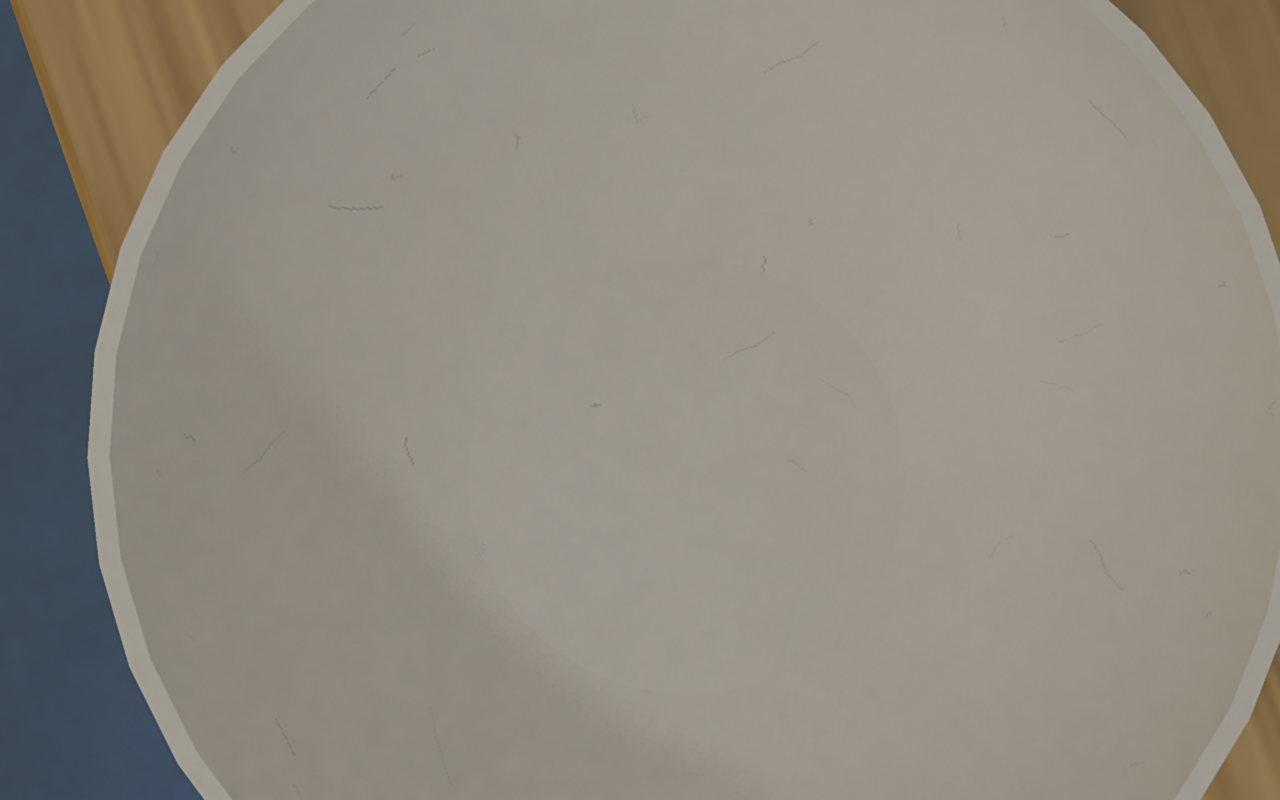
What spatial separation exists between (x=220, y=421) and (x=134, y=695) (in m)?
0.88

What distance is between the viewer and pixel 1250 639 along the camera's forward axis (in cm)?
44.4

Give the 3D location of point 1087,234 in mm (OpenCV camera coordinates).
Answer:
(67, -25, 481)

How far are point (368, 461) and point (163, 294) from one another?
0.05 m

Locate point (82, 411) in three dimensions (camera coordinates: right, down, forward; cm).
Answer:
(-23.4, 0.5, 134.6)

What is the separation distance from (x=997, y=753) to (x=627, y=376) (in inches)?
3.22

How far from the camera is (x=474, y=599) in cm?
49.3

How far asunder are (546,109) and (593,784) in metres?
0.10

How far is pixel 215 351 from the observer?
18.51 inches

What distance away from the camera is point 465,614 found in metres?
0.49

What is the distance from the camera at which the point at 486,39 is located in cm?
48.0

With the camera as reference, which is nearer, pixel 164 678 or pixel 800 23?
pixel 164 678

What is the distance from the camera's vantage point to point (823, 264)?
0.50 metres

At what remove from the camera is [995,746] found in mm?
478

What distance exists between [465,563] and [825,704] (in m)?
0.06

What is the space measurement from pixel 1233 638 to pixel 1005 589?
49 millimetres

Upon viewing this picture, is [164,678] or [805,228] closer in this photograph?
[164,678]

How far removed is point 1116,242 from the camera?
0.48m

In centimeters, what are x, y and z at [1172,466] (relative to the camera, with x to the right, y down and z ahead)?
(7.9, 1.0, 47.3)

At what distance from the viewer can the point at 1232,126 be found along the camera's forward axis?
511 millimetres
